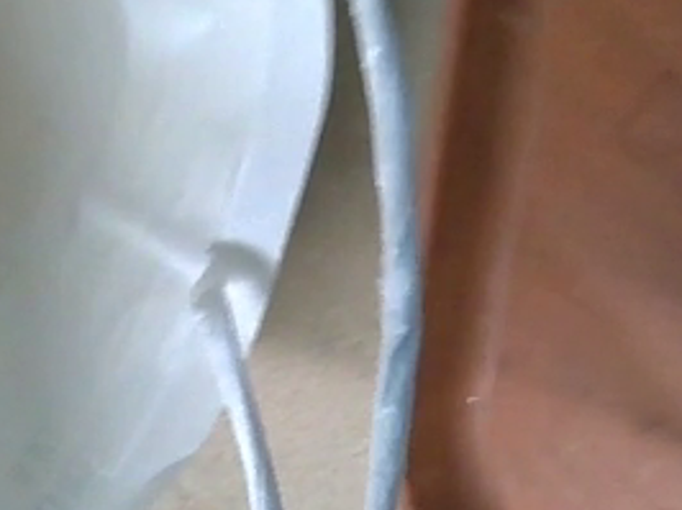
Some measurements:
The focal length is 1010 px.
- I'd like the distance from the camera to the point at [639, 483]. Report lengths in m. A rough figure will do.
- Somewhere near 0.14 meters.
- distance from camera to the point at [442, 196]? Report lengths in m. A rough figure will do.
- Estimated at 0.14 meters.
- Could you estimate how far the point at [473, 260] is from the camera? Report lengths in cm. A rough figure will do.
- Roughly 15 centimeters from the viewpoint.
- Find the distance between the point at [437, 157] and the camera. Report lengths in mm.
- About 143 millimeters.
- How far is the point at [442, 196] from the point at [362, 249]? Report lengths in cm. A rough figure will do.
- Around 3 centimeters.
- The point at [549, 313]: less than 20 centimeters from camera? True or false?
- true
